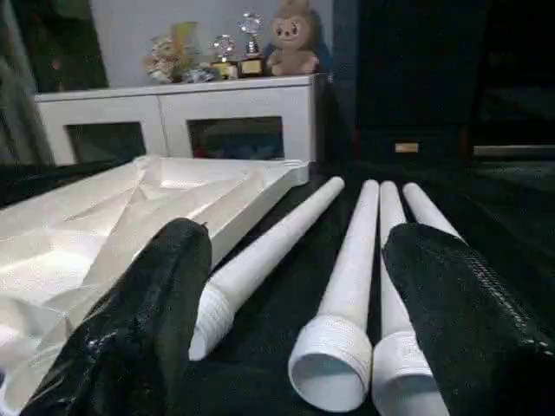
Point (x=486, y=315) is at a depth of 0.064 metres.
The distance of point (x=303, y=404) from point (x=486, y=315) is about 0.168 metres.
The depth of point (x=331, y=401) is 0.195 metres.
The z-distance from the camera to point (x=303, y=404) is 0.199 metres.
